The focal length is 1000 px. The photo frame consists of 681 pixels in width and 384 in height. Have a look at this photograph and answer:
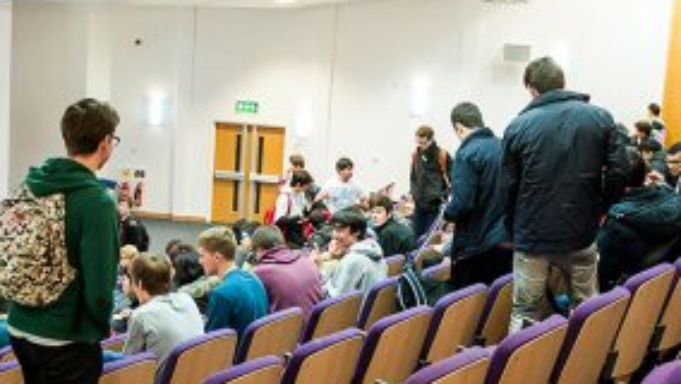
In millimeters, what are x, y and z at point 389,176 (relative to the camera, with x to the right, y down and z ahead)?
(740, -255, 15893)

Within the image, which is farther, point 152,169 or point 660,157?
point 152,169

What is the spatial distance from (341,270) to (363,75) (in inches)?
410

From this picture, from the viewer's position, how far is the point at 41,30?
1575 centimetres

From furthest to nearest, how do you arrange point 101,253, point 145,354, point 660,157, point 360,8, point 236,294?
1. point 360,8
2. point 660,157
3. point 236,294
4. point 145,354
5. point 101,253

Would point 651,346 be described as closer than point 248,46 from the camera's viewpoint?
Yes

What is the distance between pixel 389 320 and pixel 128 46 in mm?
13518

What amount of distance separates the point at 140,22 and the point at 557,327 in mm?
13965

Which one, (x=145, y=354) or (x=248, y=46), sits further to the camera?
(x=248, y=46)

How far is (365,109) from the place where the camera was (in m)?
15.9

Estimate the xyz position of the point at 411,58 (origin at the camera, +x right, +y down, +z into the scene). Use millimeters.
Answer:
(1066, -2045, 15505)

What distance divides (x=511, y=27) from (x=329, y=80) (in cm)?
301

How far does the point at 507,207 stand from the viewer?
4.83m

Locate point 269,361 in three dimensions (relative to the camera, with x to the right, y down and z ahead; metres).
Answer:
(-0.23, 0.54, 3.26)

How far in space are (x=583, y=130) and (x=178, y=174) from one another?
12735mm

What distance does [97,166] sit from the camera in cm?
305

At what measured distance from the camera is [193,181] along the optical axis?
16768 mm

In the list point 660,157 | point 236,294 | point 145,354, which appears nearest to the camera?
point 145,354

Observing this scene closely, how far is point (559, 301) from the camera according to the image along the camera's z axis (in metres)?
4.81

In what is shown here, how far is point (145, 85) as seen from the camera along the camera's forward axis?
16.6m

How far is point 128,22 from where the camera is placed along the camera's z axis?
16.6 meters

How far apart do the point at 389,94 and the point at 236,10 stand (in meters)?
2.97

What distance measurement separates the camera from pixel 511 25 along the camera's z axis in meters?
14.9
